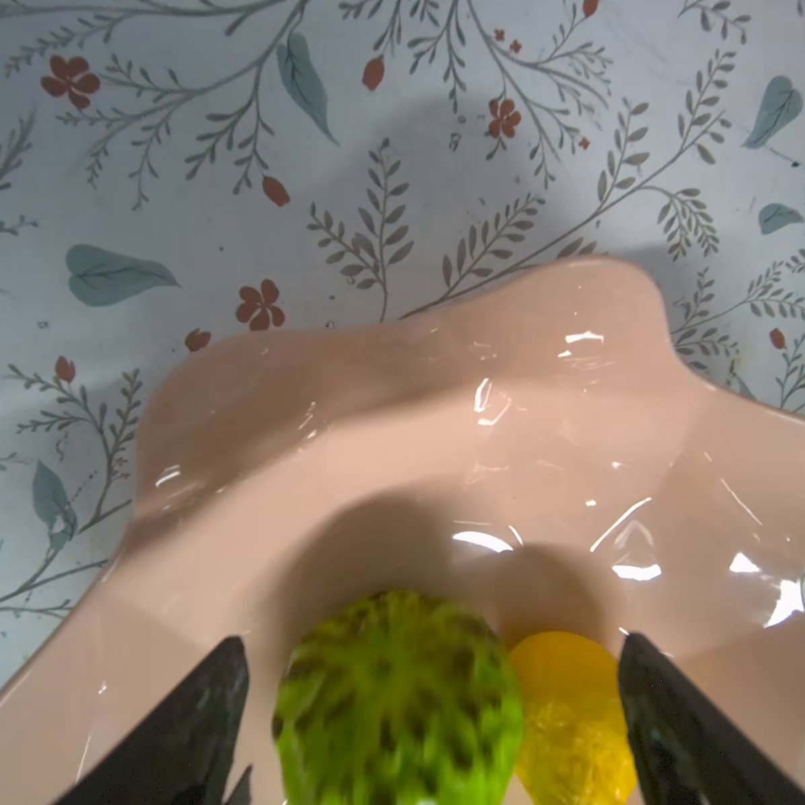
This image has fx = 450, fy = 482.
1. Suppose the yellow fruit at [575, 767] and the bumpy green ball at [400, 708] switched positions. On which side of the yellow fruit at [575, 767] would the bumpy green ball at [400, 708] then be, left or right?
right
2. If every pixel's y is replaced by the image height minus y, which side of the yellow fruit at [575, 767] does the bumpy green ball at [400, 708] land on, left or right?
left
